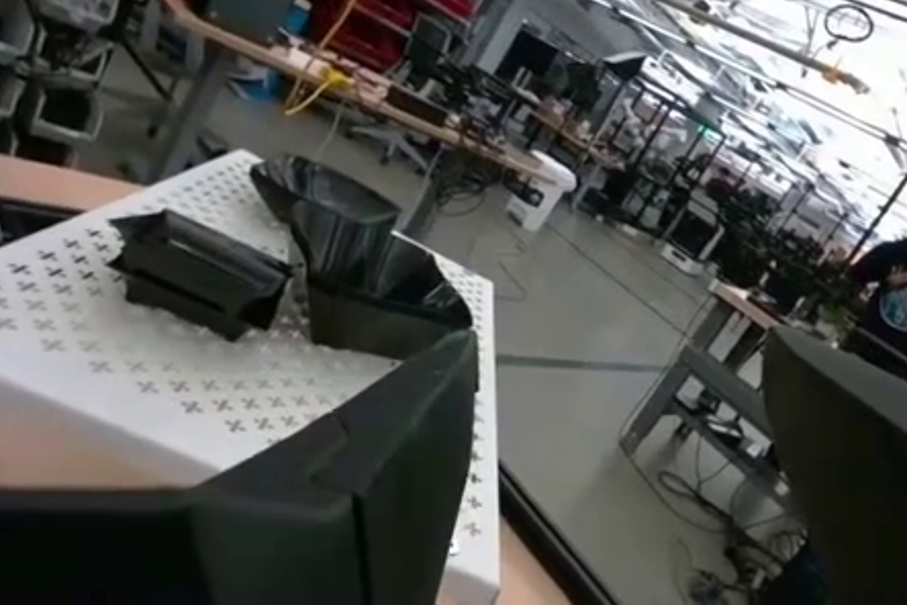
**Question:** how far do the fingers have to go forward to get to the white perforated box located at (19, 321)
**Answer:** about 9.4 centimeters

**Question:** The gripper needs to line up with the white perforated box; what side-to-side move does that take?
**Answer:** left 18.4 centimeters

